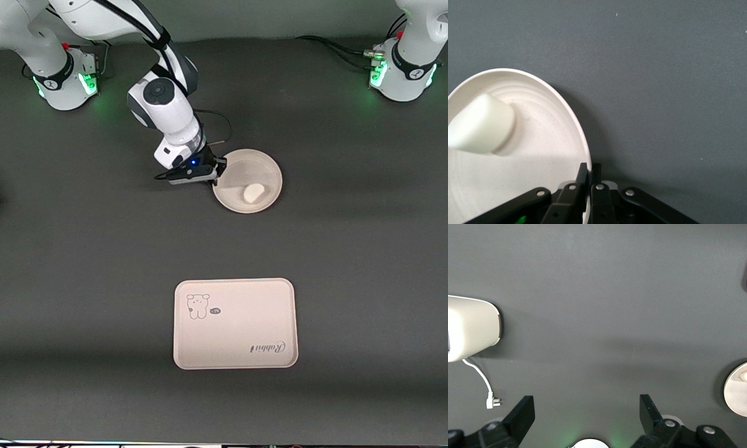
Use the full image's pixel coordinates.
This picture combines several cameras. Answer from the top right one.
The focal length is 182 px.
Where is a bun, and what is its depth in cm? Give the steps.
Position in the image: (480, 124)
Edges: (462, 109), (499, 146)
Size in the image = √((499 − 462)² + (146 − 109)²) = 52 px
Real size ≈ 5.0 cm
Distance = focal length × real size ÷ size in the image = 182 × 5.0 ÷ 52 = 17.5 cm
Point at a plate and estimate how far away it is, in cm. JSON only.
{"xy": [541, 168], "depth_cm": 18.3}
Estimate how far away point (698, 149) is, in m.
0.15
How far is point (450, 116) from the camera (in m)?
0.20
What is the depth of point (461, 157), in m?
0.20
